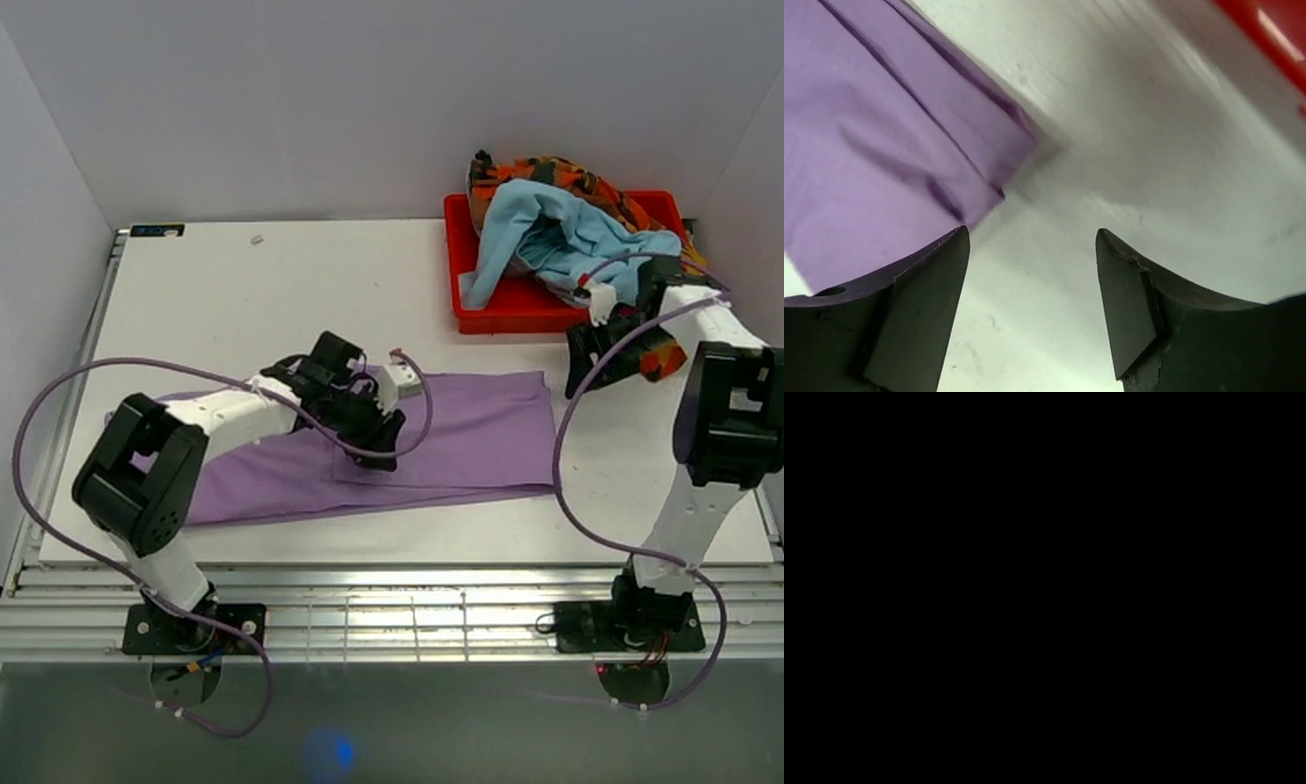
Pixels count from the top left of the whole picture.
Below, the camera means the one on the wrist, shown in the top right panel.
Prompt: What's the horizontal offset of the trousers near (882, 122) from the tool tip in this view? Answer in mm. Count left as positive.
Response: 88

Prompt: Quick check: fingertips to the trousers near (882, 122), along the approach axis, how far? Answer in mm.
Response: 69

